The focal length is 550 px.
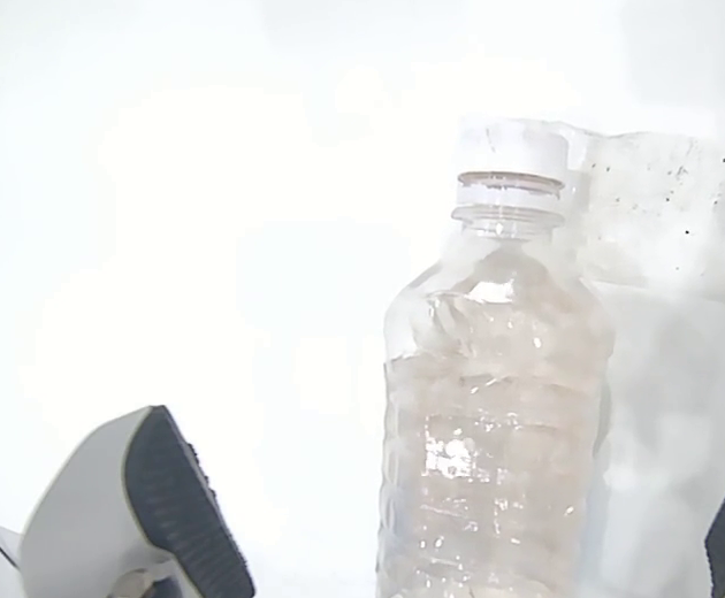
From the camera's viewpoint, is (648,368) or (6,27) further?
(6,27)

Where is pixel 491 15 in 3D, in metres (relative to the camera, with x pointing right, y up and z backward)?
(0.041, 0.088, -0.189)

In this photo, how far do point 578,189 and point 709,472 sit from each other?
0.105 meters

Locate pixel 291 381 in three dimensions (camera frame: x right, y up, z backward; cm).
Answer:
(-2.8, -3.2, -22.5)

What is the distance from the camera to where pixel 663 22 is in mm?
168

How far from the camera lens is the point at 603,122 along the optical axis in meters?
0.176

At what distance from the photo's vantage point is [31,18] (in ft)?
0.857

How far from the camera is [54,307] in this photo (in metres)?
0.269

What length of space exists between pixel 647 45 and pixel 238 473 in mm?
216

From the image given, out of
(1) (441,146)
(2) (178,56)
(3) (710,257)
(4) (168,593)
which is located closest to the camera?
(4) (168,593)

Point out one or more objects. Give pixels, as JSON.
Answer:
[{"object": "clear plastic bottle", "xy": [487, 455]}]

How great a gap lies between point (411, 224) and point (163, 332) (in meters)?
0.116

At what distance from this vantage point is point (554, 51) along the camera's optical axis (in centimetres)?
18.1

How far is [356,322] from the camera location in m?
0.212

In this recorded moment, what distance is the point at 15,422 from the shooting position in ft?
0.938

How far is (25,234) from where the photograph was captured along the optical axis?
0.890 ft

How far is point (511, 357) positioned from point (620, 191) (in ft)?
0.263

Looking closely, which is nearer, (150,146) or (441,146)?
(441,146)
